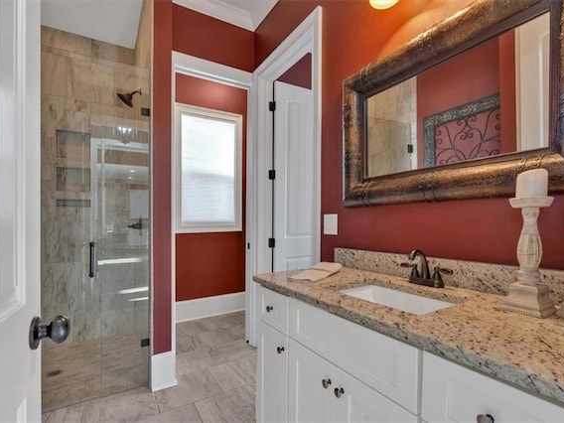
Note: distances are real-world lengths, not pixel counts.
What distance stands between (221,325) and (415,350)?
111 inches

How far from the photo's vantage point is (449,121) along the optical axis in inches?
47.0

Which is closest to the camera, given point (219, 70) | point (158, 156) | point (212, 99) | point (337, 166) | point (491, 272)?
point (491, 272)

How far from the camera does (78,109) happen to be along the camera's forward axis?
2333 millimetres

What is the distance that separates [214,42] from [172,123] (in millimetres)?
949

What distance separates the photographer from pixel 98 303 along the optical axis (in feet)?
7.82

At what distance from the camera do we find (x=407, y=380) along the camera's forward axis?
0.72m

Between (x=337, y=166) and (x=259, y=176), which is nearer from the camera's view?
(x=337, y=166)

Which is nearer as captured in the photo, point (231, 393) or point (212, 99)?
point (231, 393)

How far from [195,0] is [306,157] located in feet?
5.34

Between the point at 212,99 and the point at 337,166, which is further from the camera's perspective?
the point at 212,99

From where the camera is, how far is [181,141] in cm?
329

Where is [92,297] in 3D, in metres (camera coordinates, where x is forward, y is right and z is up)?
(2.38, -1.51, -0.69)

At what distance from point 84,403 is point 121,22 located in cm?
294

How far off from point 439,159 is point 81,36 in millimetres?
3197

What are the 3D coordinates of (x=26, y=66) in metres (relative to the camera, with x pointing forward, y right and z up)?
(0.63, -0.54, 0.31)

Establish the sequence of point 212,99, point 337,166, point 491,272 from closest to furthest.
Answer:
point 491,272 < point 337,166 < point 212,99

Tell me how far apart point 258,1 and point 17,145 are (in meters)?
2.57

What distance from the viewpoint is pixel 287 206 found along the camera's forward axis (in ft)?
8.92

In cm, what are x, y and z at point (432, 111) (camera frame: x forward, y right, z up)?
(126, 66, 44)

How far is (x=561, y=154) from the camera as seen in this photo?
852 mm

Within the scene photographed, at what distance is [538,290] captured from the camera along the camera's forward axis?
2.52 ft

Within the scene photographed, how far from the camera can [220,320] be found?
3355 millimetres
